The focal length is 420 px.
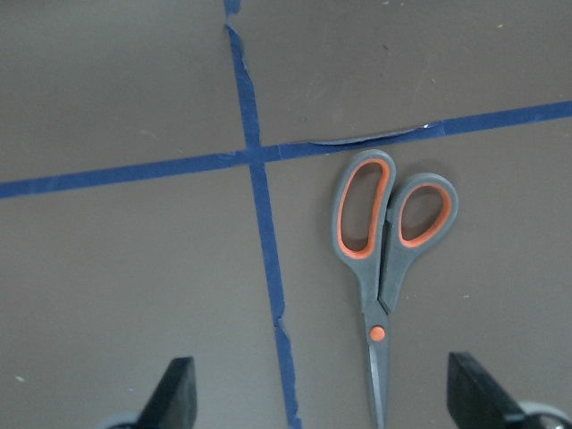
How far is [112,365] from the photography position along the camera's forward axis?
0.931 feet

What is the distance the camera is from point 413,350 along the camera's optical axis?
288mm

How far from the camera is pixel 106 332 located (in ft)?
0.916

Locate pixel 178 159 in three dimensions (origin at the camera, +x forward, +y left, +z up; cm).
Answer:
(25.9, 6.8, 3.5)

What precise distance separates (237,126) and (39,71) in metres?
0.122

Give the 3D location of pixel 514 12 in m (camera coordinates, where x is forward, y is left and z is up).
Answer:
(0.249, -0.137, 0.123)

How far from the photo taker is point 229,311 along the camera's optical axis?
27.9 cm

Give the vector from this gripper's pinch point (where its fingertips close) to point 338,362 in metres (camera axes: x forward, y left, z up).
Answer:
(0.127, -0.023, -0.044)

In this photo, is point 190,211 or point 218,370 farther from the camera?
point 218,370

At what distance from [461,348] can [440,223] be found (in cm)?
9.2

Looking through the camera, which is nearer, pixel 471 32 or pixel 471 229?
pixel 471 32

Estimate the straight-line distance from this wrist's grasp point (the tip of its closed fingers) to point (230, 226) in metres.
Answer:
0.129

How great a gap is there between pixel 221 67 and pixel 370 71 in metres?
0.091

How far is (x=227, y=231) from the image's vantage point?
26.9cm

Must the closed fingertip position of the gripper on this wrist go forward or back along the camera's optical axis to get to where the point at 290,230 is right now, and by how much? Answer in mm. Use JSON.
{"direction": "forward", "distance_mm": 109}

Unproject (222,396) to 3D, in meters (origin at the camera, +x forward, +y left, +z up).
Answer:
(0.290, 0.046, -0.126)

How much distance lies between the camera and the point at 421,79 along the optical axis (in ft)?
0.835

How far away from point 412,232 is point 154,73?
0.624 feet

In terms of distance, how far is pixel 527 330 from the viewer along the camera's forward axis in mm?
287

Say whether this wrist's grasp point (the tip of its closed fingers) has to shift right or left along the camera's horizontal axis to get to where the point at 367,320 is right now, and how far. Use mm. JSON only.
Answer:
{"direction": "right", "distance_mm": 42}

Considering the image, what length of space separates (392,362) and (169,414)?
8.22 inches

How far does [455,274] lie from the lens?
27.9 centimetres

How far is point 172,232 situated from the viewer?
0.879ft

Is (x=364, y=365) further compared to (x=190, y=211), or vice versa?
(x=364, y=365)

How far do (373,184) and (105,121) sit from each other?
6.73 inches
